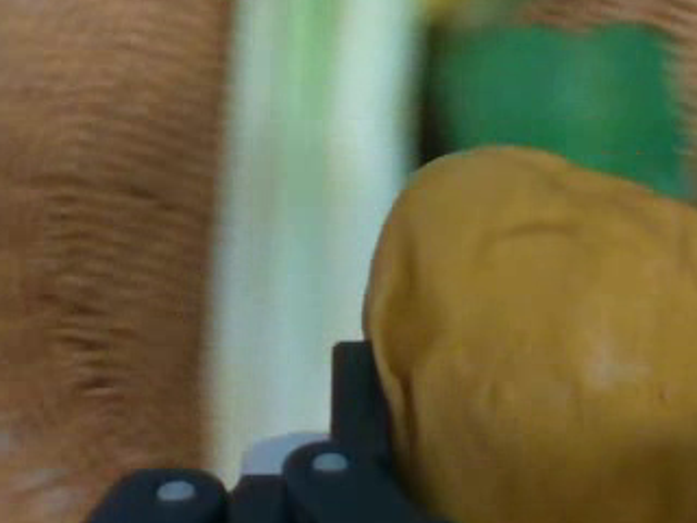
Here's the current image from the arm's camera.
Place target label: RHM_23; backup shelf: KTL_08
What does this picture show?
A close-up from a gripper camera shows a lumpy yellowish-brown object resembling a potato, with a blurry green object and a pale whitish-green strip on a brown, wood-like surface.

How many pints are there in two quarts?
Four pints

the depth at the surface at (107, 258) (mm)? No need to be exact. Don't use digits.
three hundred ninety-one millimetres

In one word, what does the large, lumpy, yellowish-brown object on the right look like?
Potato

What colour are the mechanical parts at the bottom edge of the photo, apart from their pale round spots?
They are black.

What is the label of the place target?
The place target is labelled RHM_23.

